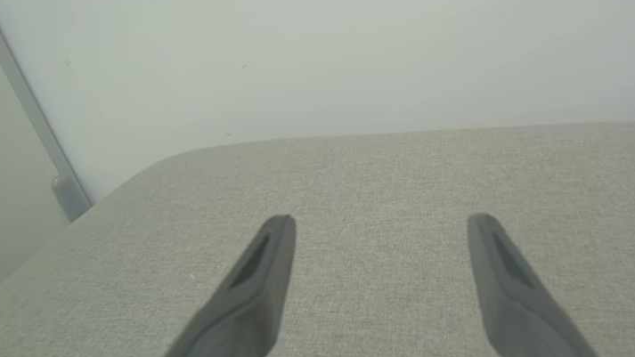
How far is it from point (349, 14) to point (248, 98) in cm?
21.9

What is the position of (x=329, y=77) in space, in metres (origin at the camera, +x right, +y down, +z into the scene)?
(0.020, -0.154, 0.678)

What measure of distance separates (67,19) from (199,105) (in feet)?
0.773

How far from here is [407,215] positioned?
1.068 ft

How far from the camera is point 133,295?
1.055 ft

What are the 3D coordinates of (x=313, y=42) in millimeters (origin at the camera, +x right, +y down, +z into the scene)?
(-3, -200, 657)

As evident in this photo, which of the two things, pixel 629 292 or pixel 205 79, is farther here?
pixel 205 79

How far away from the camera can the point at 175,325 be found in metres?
0.283

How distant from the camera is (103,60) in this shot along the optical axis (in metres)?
0.783

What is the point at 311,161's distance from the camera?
0.456 metres

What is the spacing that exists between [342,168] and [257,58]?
1.131 ft

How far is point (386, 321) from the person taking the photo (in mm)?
243

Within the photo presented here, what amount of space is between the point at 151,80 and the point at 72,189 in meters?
0.316

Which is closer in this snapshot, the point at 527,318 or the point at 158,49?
the point at 527,318

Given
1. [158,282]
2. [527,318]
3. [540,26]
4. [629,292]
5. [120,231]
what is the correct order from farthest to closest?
[540,26] > [120,231] > [158,282] > [629,292] > [527,318]

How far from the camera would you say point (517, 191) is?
12.63 inches

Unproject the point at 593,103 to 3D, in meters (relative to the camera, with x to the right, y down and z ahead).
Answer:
(0.397, -0.111, 0.574)

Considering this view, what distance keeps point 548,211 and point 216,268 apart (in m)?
0.241

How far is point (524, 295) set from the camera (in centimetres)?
7.2

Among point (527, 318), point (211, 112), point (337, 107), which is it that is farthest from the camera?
point (211, 112)

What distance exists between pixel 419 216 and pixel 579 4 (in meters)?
0.420

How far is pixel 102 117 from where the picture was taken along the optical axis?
2.796ft

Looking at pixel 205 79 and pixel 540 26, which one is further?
pixel 205 79
